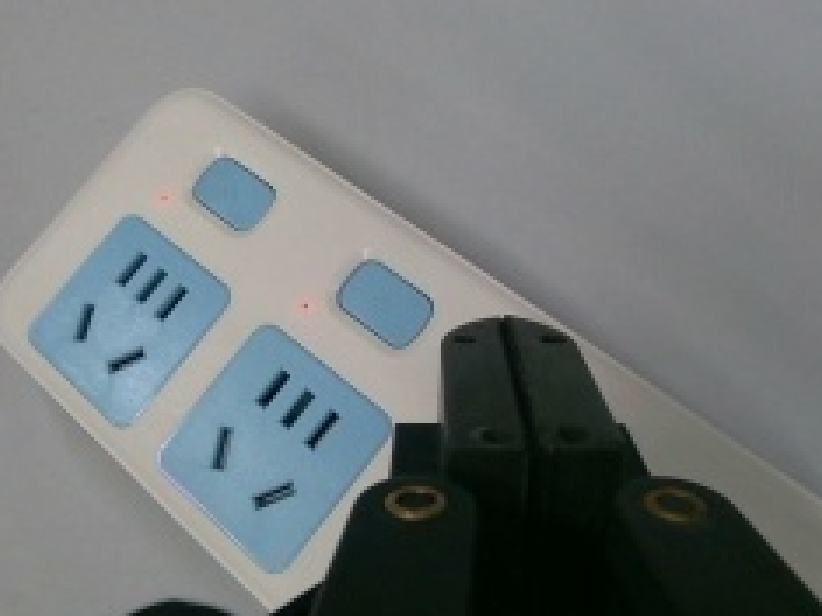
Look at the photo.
I need the width of the blue button. Round it. Answer in a sentence.
It measures about 1 centimeter.
Depth reading at the blue button? Round it. Tell me briefly.
Maybe 14 centimeters.
